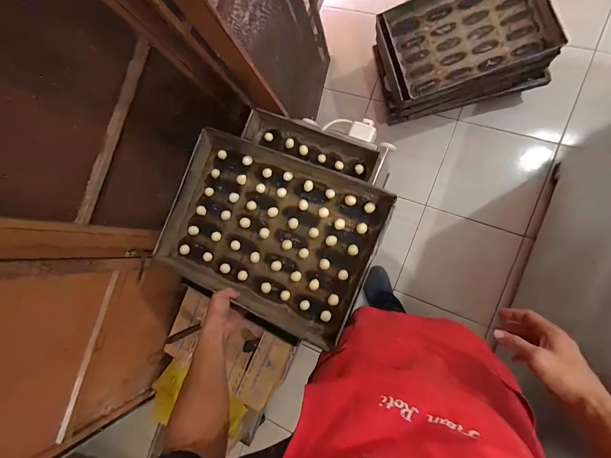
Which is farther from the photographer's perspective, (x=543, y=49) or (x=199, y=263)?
(x=543, y=49)

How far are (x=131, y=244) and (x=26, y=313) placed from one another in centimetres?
27.9

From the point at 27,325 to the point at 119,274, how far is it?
235 mm

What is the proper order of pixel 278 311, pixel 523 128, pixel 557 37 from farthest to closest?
pixel 523 128 > pixel 557 37 > pixel 278 311

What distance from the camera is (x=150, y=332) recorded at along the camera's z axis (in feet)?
3.86

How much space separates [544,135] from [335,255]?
1162 millimetres

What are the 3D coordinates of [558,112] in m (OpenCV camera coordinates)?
(1.033, -0.478, 1.233)

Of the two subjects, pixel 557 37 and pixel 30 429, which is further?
pixel 557 37

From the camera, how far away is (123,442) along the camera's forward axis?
1.15 m

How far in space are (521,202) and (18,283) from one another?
5.360 feet

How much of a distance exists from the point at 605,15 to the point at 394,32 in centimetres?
86.0

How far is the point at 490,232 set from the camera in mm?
1270

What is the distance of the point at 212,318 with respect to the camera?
2.110ft

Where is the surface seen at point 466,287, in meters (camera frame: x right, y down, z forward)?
(0.695, 0.252, 1.306)

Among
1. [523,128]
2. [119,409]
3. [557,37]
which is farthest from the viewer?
[523,128]

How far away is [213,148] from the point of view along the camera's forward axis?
79.9 centimetres

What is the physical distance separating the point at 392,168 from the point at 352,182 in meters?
0.68

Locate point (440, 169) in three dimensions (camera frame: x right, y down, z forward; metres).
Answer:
(0.597, -0.264, 1.339)

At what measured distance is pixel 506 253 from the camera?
1.24m

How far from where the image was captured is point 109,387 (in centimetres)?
108.9

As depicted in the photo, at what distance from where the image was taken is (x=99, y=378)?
1046 millimetres

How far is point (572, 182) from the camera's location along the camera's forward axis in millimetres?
1028
